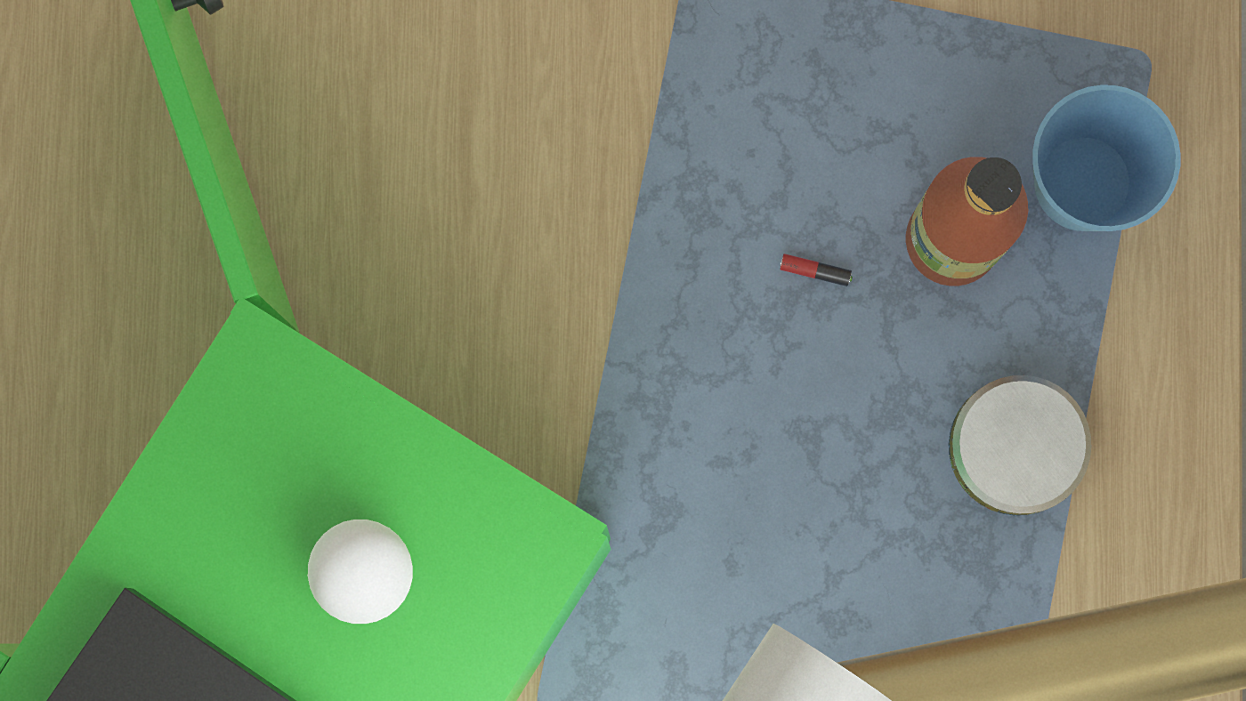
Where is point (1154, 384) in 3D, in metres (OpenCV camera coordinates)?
(0.332, 0.021, 1.959)

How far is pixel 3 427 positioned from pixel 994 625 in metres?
0.629

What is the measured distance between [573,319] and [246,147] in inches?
9.20

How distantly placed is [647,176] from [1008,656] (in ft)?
1.765

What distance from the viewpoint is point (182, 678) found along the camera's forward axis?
5.568 ft

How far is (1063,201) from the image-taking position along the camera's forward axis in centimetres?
196.4

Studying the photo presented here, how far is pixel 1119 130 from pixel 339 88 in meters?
0.488

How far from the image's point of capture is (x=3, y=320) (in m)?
1.967

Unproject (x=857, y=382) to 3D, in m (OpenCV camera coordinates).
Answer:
(0.146, 0.020, 1.958)

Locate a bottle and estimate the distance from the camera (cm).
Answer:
[966, 220], 178.9 cm

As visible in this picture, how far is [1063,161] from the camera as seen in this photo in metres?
1.966

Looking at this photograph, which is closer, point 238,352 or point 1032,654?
point 1032,654

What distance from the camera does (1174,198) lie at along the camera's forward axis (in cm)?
197.0

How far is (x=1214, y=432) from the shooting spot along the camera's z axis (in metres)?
1.956

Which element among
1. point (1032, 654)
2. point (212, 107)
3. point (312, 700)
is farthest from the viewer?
point (212, 107)

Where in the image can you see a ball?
[360, 571]

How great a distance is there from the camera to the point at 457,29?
198.3 centimetres

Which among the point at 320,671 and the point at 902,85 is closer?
the point at 320,671

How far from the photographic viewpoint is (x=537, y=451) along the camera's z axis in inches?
77.06
